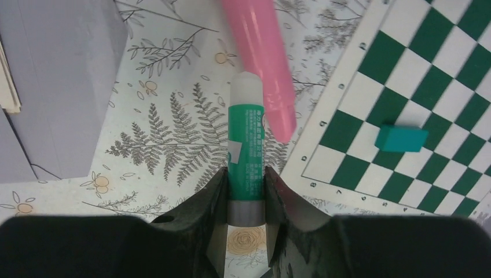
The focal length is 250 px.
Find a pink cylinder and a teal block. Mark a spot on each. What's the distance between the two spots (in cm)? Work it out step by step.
Pink cylinder: pixel (263, 58), depth: about 17.0 cm
Teal block: pixel (400, 138), depth: about 25.0 cm
Gap in the image plane: about 15.3 cm
Depth gap = 25.0 - 17.0 = 8.0 cm
Total distance = sqrt(gap in the image plane^2 + depth gap^2) = sqrt(15.3^2 + 8.0^2) = 17.3 cm
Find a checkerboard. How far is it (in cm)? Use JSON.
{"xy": [417, 75], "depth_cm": 24.1}
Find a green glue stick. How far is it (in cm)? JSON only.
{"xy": [246, 127], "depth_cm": 12.6}
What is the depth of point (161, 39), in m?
0.175
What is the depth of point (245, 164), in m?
0.124
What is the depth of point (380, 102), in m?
0.242
